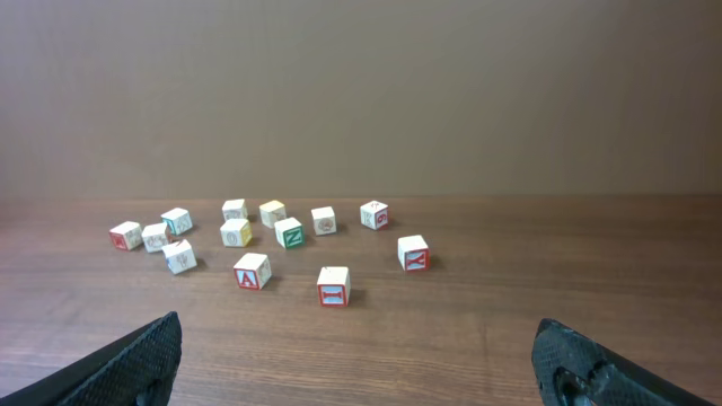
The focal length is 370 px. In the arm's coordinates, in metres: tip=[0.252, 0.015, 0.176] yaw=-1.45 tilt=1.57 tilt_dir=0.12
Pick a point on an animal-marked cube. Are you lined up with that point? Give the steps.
Animal-marked cube: pixel (334, 276)
Spot straight below the gripper: below the image
Gap right in the image ≈ -0.037 m
Gap up in the image ≈ 0.244 m
Image right, in the arm's axes = (cos(yaw), sin(yaw)) = (cos(-1.45), sin(-1.45)) = (0.121, -0.993)
Image up, in the arm's axes = (-sin(yaw), cos(yaw)) = (0.993, 0.121)
Move = gap right * image right + gap up * image up = -0.037 * (0.121, -0.993) + 0.244 * (0.993, 0.121) = (0.238, 0.066) m
New position = tip + move = (0.252, 0.015) + (0.238, 0.066) = (0.490, 0.081) m
Length of the move = sqrt(0.238^2 + 0.066^2) = 0.247 m
Lined up (within 0.02 m)? 0.247 >= 0.02, so no
